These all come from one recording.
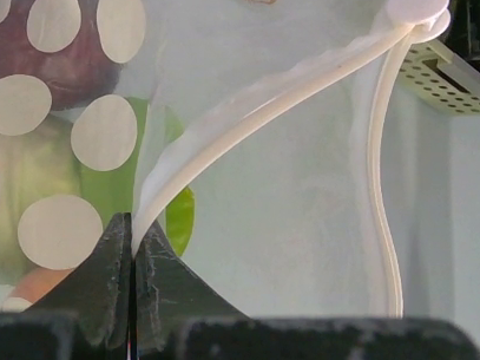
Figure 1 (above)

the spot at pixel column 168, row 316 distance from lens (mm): 77
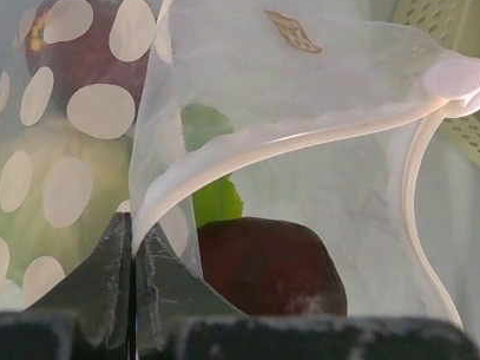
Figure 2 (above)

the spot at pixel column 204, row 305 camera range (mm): 85
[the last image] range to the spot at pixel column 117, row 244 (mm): 114
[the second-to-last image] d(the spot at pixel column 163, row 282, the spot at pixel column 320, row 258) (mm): 405
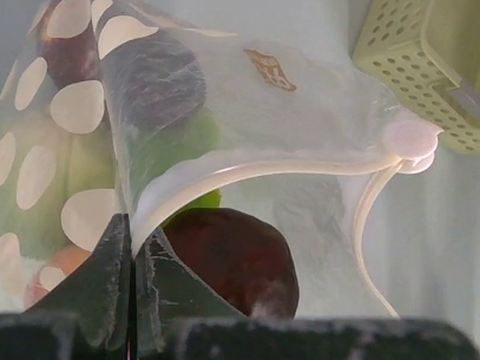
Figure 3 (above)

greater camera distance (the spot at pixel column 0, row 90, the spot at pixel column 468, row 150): spot at pixel column 468, row 150
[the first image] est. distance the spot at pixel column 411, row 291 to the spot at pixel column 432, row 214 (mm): 87
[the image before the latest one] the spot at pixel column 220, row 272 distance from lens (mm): 234
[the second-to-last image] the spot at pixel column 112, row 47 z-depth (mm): 199
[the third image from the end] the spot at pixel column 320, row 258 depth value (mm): 486
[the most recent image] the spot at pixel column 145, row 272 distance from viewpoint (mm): 98
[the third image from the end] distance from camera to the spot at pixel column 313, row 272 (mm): 480
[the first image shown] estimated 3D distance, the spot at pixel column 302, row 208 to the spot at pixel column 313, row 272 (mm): 59
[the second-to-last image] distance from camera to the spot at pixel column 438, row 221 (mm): 555
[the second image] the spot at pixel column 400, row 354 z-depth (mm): 36
